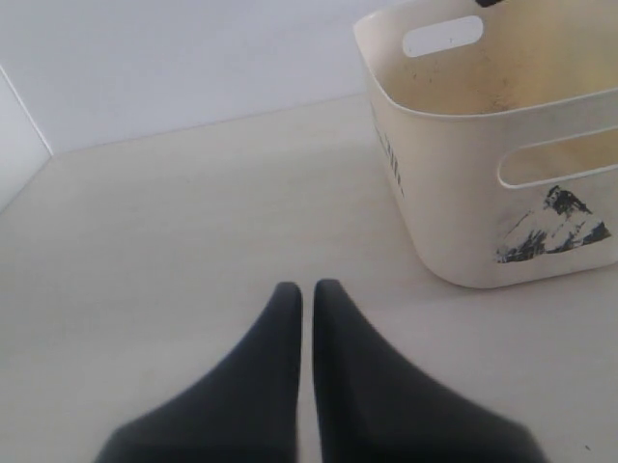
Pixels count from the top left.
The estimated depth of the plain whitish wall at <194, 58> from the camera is 65.0 cm.
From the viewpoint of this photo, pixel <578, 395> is 26.9 cm away.
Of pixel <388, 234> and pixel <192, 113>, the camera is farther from pixel <192, 113>.
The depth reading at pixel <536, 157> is 45.7 cm.
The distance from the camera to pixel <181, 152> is 65.0 cm.
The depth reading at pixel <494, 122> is 25.2 cm.
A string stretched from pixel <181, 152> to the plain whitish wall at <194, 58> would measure 13.0 cm.
